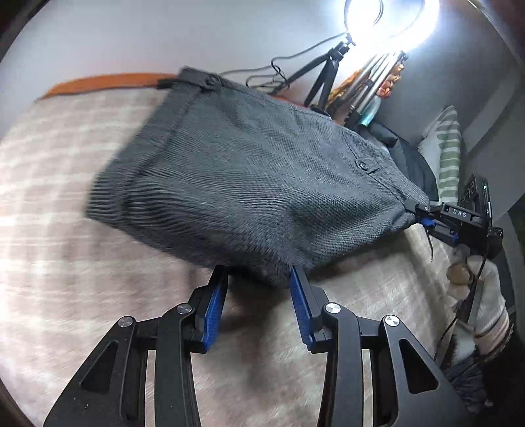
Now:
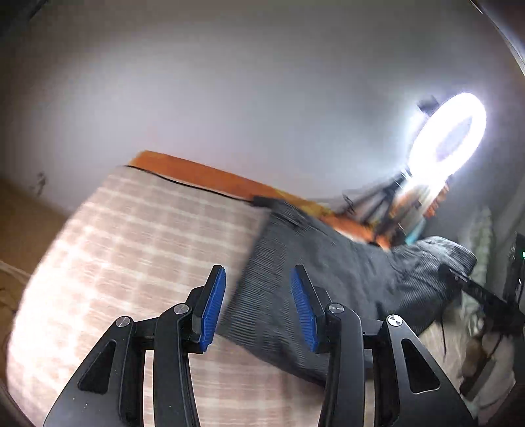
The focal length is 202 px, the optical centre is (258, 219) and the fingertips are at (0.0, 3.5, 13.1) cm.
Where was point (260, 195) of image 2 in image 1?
[166, 78]
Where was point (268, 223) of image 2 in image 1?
[169, 92]
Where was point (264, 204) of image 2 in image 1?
[171, 83]
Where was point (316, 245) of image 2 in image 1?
[237, 105]
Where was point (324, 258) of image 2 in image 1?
[251, 119]
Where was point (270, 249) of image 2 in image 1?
[171, 113]
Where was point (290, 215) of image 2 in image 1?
[196, 78]
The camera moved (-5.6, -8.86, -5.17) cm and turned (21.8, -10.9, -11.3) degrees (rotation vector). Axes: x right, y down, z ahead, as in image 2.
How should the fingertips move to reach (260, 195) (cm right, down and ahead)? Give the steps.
Match in image 1: (166, 78)
Lens distortion: too large to triangulate
Estimated depth ≈ 37.0 cm
Right of the camera = (x − centre x) × depth ÷ focal length = (260 − 258) × 37.0 ÷ 202 = 0.4 cm
Down from the camera = (y − centre y) × depth ÷ focal length = (195 − 219) × 37.0 ÷ 202 = -4.4 cm
From the fingertips = (right, down, depth) − fingertips = (0.4, -4.4, 37.0) − (0.0, 3.5, 13.1) = (0.4, -7.9, 23.9) cm
Between the fingers? no
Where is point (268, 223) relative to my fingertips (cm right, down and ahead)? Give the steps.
Match in image 1: (169, 92)
Lens distortion: too large to triangulate
Estimated depth ≈ 30.4 cm
Right of the camera = (x − centre x) × depth ÷ focal length = (268 − 258) × 30.4 ÷ 202 = 1.5 cm
Down from the camera = (y − centre y) × depth ÷ focal length = (223 − 219) × 30.4 ÷ 202 = 0.6 cm
From the fingertips = (right, down, depth) − fingertips = (1.5, 0.6, 30.4) − (0.0, 3.5, 13.1) = (1.5, -2.9, 17.3) cm
Between the fingers? no
